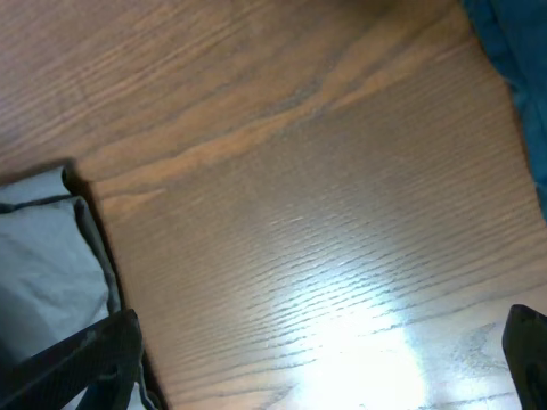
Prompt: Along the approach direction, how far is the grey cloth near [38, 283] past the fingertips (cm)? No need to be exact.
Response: 19 centimetres in the pointing direction.

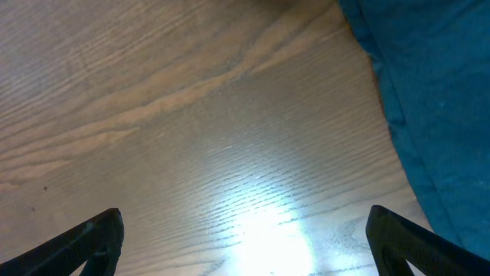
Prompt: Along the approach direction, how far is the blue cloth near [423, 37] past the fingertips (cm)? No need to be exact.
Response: 16 centimetres in the pointing direction.

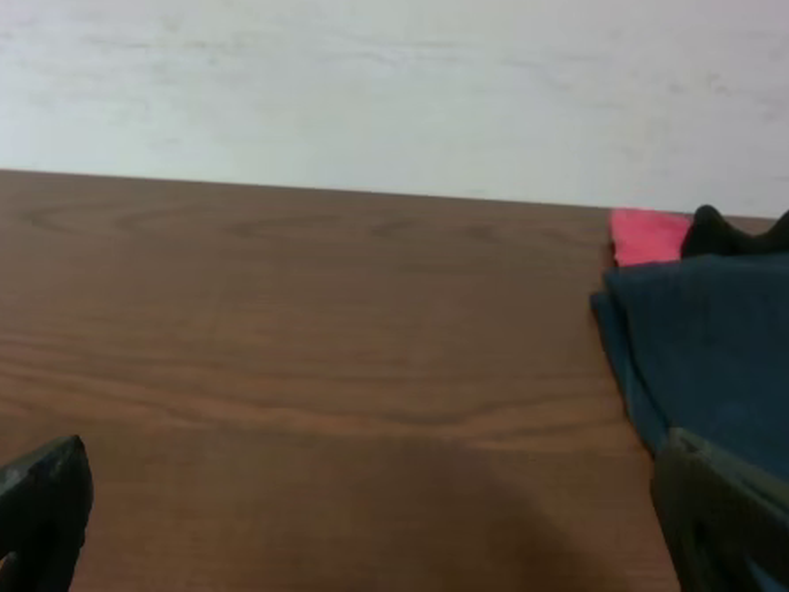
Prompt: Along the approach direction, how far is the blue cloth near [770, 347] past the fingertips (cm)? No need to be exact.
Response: 22 centimetres in the pointing direction.

